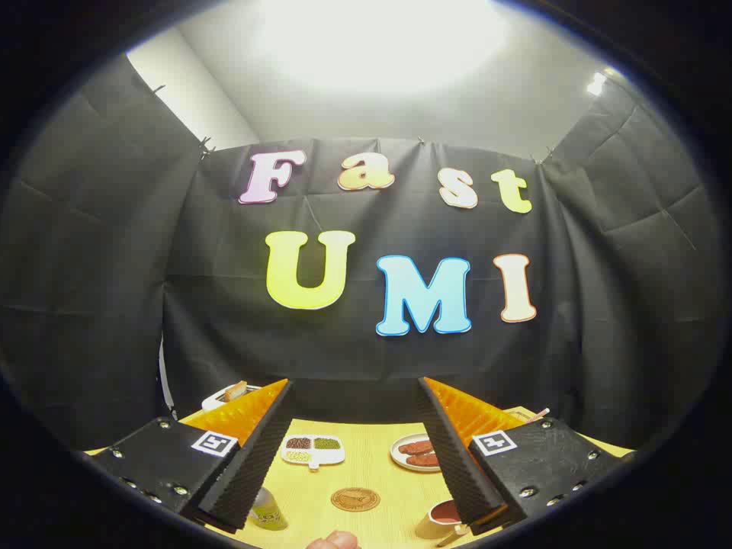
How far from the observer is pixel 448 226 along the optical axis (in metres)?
0.861

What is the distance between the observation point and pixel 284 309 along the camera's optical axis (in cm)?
75.8

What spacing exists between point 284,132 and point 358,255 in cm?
186.7

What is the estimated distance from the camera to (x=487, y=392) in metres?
0.718

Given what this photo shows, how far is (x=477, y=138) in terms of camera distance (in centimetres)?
168.4

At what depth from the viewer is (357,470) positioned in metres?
0.388

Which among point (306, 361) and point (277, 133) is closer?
point (306, 361)

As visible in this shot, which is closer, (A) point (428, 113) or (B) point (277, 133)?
(A) point (428, 113)

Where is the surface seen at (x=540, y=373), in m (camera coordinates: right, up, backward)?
(0.682, -0.427, -0.721)

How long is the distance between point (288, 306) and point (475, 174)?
0.970m

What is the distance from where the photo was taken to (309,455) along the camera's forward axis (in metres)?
0.430

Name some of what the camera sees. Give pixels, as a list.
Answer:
- coaster (354, 499)
- bottle (265, 511)
- cup (441, 518)

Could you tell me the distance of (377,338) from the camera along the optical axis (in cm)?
75.4

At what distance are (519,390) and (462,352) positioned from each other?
335mm

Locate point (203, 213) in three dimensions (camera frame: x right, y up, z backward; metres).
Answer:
(-0.653, 0.290, -0.829)

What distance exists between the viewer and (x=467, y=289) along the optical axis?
0.804 m

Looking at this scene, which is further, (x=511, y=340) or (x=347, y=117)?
(x=347, y=117)

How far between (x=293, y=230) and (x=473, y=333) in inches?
28.89
